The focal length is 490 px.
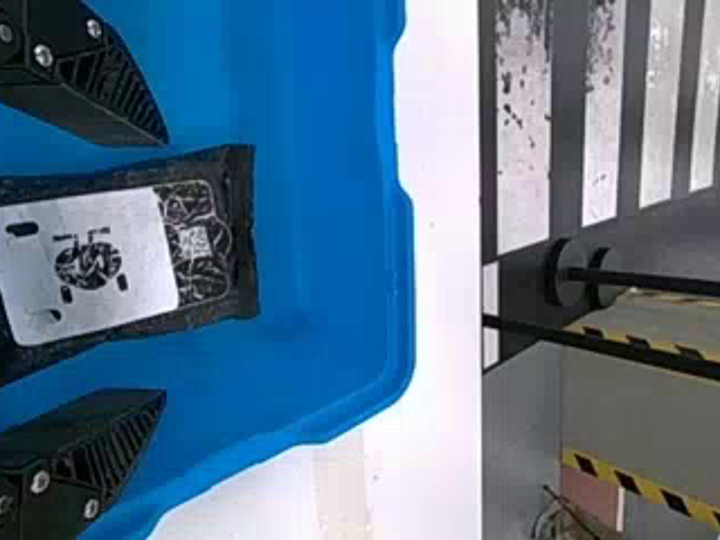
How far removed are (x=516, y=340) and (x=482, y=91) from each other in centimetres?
101.4

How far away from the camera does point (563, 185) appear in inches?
86.20

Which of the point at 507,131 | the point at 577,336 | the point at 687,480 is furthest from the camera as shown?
the point at 687,480

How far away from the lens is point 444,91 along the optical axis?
1.299 ft

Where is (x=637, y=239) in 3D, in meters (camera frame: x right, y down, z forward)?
(1.613, -0.178, 2.893)

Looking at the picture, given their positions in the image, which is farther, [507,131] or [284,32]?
[507,131]

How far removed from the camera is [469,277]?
452 mm

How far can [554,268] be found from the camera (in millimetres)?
2178

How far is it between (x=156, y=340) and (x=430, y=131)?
0.260 meters

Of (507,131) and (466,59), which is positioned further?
(507,131)

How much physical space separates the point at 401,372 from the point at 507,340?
182.9 cm

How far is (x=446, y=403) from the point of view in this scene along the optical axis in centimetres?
45.3

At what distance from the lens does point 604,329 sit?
7.525 feet

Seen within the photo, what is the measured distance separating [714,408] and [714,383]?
0.102 m

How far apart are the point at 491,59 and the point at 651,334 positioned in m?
1.416

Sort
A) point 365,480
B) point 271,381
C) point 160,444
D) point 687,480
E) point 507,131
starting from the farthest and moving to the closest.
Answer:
1. point 687,480
2. point 507,131
3. point 365,480
4. point 271,381
5. point 160,444

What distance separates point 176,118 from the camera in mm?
260

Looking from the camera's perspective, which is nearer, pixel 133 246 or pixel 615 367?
pixel 133 246

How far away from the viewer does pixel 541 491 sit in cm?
240.2

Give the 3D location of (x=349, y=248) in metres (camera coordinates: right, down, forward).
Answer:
(-0.006, -0.013, 0.290)

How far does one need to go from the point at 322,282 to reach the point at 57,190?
0.514ft

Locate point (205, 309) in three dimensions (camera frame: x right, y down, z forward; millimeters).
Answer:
(-73, 19, 227)

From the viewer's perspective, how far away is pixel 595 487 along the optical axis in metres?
2.718
